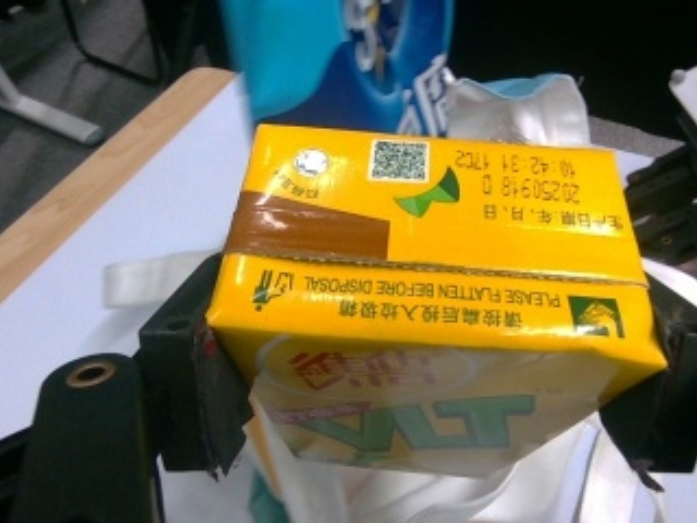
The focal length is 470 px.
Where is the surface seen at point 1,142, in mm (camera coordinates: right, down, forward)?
(-1039, -355, 1450)

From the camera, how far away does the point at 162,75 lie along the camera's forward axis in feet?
5.03

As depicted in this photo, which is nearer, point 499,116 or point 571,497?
point 571,497

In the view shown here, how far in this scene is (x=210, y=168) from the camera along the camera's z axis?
0.42m

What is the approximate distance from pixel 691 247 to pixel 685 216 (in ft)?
0.06

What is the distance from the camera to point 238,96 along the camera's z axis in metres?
0.48

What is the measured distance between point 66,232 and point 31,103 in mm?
1395

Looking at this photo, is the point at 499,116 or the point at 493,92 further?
the point at 499,116

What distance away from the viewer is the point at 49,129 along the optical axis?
1473 millimetres

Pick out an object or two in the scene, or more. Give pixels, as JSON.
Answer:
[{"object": "yellow cardboard drink carton", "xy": [430, 295]}]

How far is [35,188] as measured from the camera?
132.6 cm

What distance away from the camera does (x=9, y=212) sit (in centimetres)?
128.0

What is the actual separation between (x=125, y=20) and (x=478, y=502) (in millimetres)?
2137

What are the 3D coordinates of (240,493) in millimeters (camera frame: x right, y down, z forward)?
(-59, 128, 262)

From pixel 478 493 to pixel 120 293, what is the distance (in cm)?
20.0

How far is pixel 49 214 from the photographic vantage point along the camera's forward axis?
42.3 centimetres

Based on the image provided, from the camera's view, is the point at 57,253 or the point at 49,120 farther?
the point at 49,120

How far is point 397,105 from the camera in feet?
0.62
